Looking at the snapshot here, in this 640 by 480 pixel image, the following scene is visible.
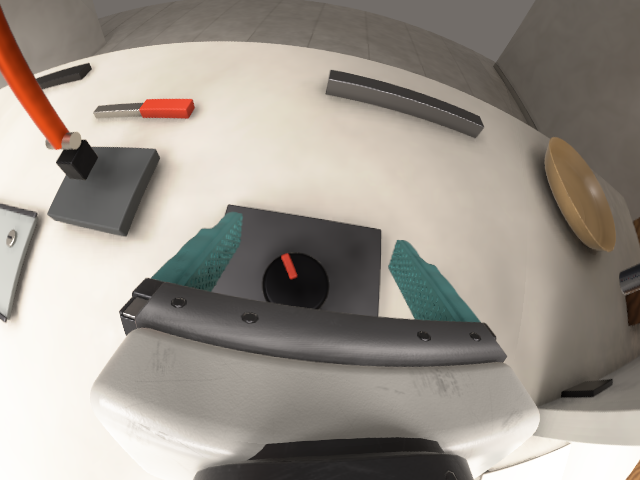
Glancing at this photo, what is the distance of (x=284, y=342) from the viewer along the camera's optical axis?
0.060 m

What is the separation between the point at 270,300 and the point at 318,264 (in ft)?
0.151

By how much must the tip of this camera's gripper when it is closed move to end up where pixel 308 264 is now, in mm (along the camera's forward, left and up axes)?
(16, 8, -17)

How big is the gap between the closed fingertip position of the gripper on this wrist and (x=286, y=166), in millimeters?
135

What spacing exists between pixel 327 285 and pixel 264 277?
4.8cm

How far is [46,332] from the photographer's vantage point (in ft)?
0.543

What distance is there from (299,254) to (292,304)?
0.039 meters

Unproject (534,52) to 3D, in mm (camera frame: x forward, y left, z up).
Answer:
(1940, -2737, 2393)

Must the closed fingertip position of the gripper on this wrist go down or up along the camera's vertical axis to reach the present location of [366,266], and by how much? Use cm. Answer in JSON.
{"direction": "down", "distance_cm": 2.2}

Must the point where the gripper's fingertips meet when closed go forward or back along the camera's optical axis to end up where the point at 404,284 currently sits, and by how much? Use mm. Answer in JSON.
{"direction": "back", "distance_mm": 27}

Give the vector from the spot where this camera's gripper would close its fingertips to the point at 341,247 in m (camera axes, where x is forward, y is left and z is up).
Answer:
(0.051, -0.020, -0.005)

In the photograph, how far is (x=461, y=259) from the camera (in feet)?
0.898

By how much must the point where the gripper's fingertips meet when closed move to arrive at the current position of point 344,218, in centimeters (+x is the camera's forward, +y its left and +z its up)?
(8.4, -2.6, 2.3)

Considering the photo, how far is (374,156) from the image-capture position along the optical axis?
0.310 m

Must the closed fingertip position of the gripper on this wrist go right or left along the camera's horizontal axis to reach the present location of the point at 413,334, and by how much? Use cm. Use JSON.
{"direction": "right", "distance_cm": 2.9}

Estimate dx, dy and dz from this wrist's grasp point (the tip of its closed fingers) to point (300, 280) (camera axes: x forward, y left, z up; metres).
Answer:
(0.010, 0.014, -0.029)

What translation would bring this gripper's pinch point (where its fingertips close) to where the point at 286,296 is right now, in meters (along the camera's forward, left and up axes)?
(0.004, 0.024, -0.040)

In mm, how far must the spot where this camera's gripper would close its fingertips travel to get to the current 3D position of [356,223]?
95

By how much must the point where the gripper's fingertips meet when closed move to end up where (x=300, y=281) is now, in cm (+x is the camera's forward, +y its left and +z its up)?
(1.0, 1.4, -3.0)

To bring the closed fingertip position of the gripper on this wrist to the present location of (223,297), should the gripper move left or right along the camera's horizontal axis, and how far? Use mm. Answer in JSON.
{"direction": "left", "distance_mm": 27}
